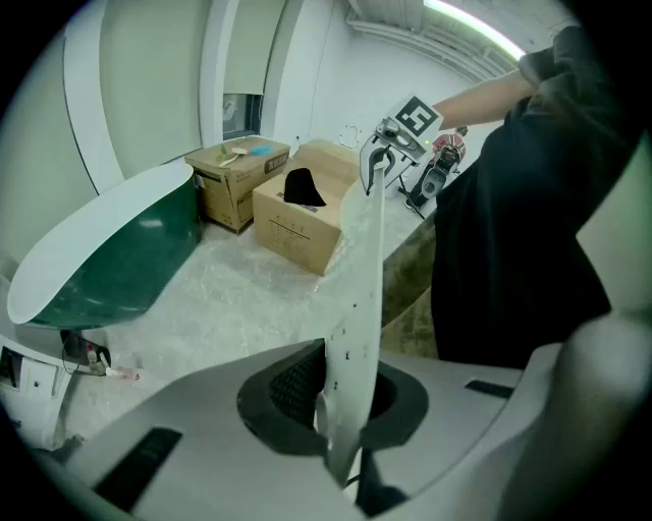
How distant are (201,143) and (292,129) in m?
1.562

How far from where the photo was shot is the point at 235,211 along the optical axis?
96.8 centimetres

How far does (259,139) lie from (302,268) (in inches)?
50.47

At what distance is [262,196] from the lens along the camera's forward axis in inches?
32.30

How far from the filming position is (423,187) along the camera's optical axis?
256.0 cm

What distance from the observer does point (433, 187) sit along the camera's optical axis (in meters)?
2.442

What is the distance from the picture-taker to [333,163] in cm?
103.0

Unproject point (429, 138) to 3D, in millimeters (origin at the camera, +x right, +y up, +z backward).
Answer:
(175, 208, -191)

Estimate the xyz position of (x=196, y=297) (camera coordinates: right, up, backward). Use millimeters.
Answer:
(-803, -228, -777)

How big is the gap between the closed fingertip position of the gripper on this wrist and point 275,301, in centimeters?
90.6

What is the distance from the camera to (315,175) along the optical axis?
102.6 centimetres

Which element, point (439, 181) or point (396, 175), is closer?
point (396, 175)

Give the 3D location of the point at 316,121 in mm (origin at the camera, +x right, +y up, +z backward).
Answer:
(-186, 2713, -2386)

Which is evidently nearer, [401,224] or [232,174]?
[232,174]

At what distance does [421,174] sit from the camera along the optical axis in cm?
262.0

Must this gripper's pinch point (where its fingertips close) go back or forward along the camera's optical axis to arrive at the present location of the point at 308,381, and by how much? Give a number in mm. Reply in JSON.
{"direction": "back", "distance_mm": 23}

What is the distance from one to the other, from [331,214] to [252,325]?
0.785 metres

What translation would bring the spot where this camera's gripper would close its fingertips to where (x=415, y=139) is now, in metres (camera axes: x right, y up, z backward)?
(0.148, 0.266, -0.096)

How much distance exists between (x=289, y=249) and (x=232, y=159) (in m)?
0.742

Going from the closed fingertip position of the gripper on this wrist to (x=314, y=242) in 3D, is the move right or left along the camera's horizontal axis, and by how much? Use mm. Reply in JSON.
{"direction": "left", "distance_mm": 78}

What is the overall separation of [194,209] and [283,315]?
0.907 meters

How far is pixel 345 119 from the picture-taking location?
237.2cm

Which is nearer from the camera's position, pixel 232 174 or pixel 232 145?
pixel 232 174

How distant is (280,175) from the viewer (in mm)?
965

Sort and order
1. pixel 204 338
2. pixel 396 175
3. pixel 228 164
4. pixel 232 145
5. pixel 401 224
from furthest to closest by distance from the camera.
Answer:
1. pixel 401 224
2. pixel 232 145
3. pixel 228 164
4. pixel 204 338
5. pixel 396 175

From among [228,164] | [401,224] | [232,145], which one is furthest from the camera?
[401,224]

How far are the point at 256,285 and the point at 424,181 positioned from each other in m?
3.267
